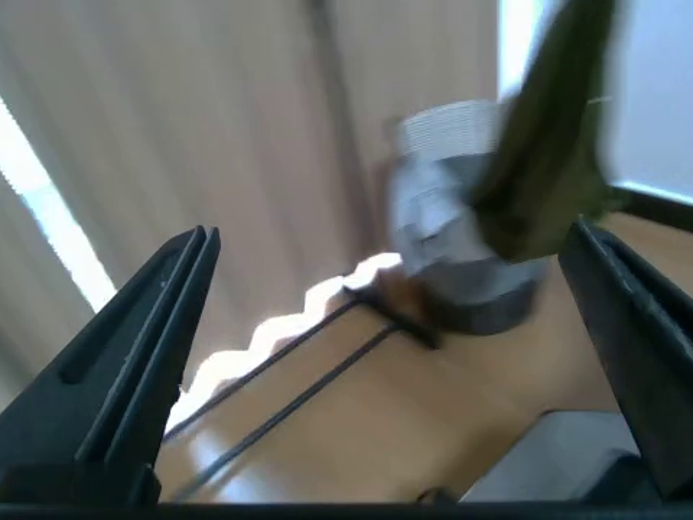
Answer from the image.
* **the spot at (435, 129) camera range (millimetres):** 1261
* **the spot at (251, 384) depth value (millimetres):** 1192
* **camera range to the spot at (578, 449) (millimetres):** 638
* **the spot at (342, 289) depth (millimetres):** 1415
* **camera-to-spot at (121, 185) distance (millimetres):** 960
* **the spot at (308, 252) camera distance (millimetres):** 1335
* **Euclidean distance the spot at (308, 252) to the spot at (251, 384) (millimetres):** 388
* **point-to-point distance the spot at (316, 438)–the spot at (435, 129) (millimetres):** 831
